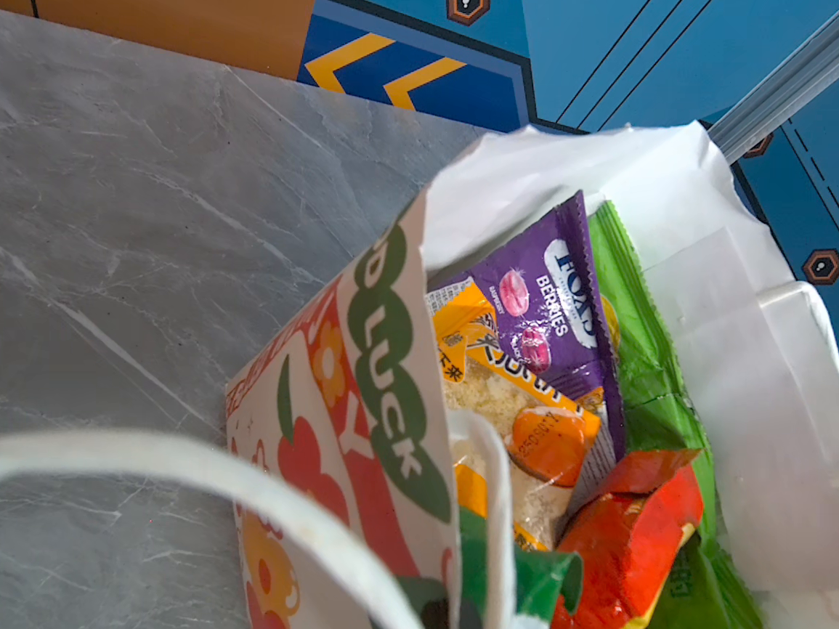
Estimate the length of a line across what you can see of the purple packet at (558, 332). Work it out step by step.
True size ≈ 4.2 cm
Edges: (501, 344), (605, 323)
Size in the image = √((605 - 501)² + (344 - 323)²) = 106 px
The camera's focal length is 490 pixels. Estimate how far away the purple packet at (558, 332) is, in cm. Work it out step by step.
Depth = focal length · true size / size in the image = 490 · 4.2 / 106 = 19.4 cm
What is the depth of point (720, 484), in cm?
19.3
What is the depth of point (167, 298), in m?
0.34
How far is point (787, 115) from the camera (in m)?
0.66
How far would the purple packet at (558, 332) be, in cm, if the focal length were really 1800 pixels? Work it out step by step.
Depth = focal length · true size / size in the image = 1800 · 4.2 / 106 = 71.3 cm
